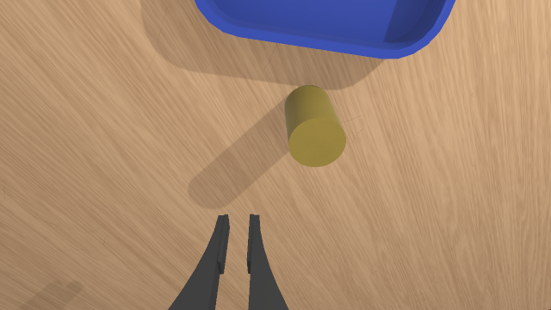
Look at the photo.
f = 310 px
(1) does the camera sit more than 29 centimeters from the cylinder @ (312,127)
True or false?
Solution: False
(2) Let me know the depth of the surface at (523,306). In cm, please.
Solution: Approximately 37.3 centimeters.
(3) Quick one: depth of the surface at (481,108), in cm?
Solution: Looks like 22.5 centimeters.
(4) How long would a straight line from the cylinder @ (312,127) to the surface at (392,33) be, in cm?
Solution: It comes to 8.2 centimeters.
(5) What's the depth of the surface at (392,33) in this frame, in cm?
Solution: I'd say 19.2 centimeters.
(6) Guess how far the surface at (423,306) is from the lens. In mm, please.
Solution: Somewhere near 368 millimeters.
